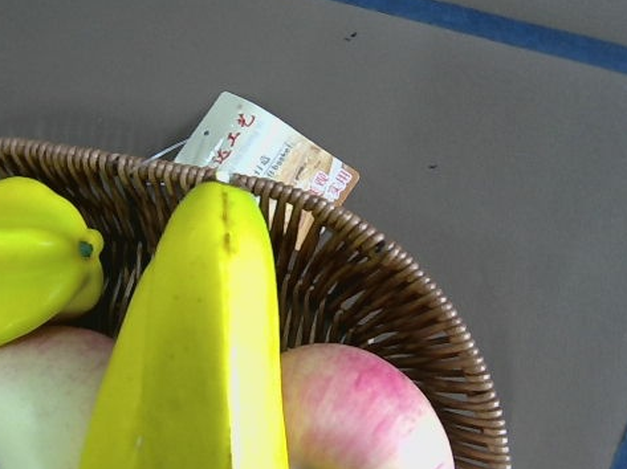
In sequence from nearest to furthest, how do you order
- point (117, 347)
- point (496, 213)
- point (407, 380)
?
1. point (117, 347)
2. point (407, 380)
3. point (496, 213)

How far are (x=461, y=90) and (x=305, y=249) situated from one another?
0.09 m

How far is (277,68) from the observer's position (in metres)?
0.27

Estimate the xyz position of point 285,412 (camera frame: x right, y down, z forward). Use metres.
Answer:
(-0.009, 0.055, 0.188)

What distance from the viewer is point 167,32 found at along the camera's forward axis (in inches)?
10.95

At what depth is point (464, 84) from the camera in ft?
0.85

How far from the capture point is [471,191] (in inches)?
10.13

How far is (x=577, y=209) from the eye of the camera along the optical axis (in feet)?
0.82

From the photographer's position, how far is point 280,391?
0.582 feet

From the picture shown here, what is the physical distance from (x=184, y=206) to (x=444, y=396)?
119 millimetres

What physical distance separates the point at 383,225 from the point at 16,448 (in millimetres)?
164

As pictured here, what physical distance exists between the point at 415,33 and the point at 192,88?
0.325ft

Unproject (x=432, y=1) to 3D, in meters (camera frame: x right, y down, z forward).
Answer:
(0.049, -0.096, 0.260)

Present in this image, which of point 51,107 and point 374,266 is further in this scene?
point 51,107

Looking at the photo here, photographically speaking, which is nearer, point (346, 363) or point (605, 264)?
point (346, 363)

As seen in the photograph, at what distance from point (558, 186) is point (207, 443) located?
0.17m

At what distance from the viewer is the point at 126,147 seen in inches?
11.06

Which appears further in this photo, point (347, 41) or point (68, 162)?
point (347, 41)

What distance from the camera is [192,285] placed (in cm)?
17.5

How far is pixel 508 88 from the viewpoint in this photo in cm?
25.5

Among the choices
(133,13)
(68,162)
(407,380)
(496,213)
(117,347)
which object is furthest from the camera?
(133,13)

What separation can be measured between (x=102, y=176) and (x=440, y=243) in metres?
0.14

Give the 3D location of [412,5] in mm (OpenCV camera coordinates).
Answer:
(41, -95, 261)
